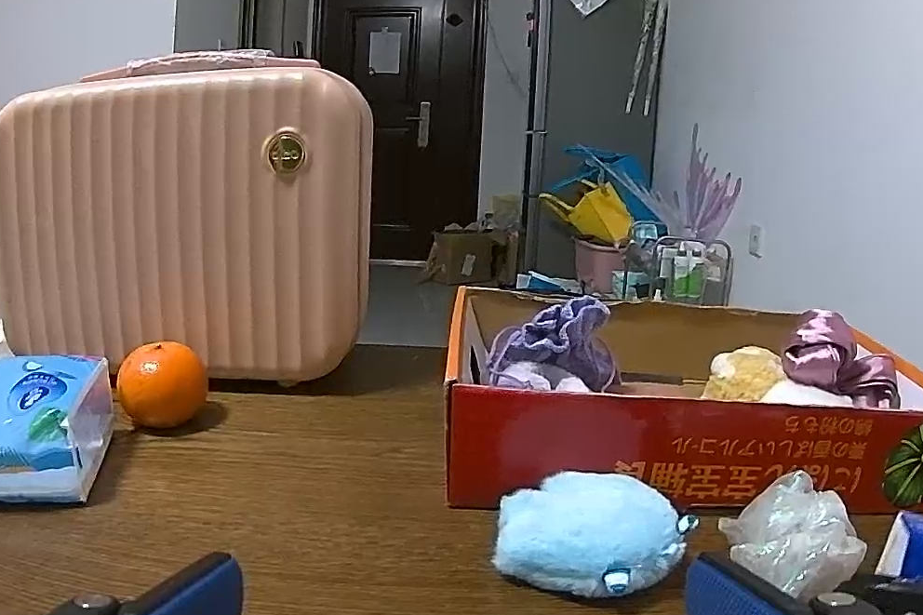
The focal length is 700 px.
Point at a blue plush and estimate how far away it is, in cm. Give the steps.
Pixel: (586, 536)
Edges: (499, 522), (684, 546)
Size in the image = √((684 − 499)² + (546 − 522)²) = 187 px
Physical size ≈ 8.4 cm
Depth = focal length × physical size ÷ size in the image = 700 × 8.4 ÷ 187 = 31.4 cm
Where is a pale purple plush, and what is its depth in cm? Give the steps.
Pixel: (560, 334)
Edges: (492, 343), (604, 343)
Size in the image = 604 − 492 = 112 px
Physical size ≈ 7.0 cm
Depth = focal length × physical size ÷ size in the image = 700 × 7.0 ÷ 112 = 43.8 cm
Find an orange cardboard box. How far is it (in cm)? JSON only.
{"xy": [704, 452], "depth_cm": 35.2}
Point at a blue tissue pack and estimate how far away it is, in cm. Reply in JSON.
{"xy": [12, 426], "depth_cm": 31.7}
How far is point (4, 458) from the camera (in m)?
0.310
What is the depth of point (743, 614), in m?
0.113
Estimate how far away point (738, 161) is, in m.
1.941
